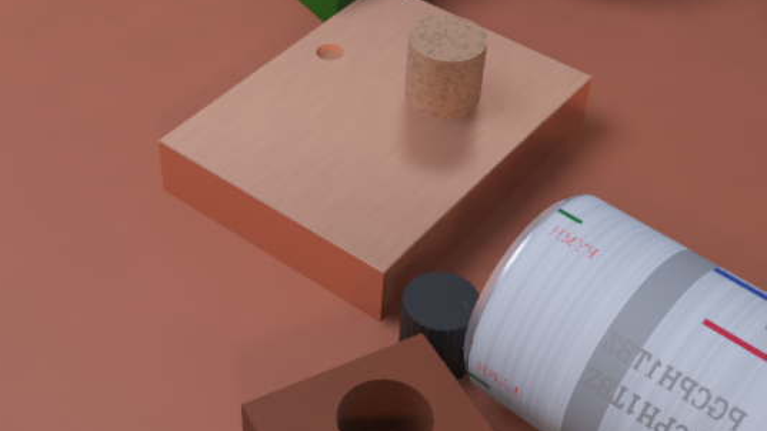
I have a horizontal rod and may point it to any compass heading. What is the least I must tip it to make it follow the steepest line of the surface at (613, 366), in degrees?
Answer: 50°
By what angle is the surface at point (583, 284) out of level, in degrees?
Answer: 25°
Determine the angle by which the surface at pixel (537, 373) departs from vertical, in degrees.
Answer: 17°
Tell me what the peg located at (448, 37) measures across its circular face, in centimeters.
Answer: 3.1cm
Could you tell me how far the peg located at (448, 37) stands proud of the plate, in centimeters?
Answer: 2.8cm
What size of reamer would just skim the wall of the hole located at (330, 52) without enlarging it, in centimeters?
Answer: 1.2cm
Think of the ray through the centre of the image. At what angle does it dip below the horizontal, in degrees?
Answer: 44°
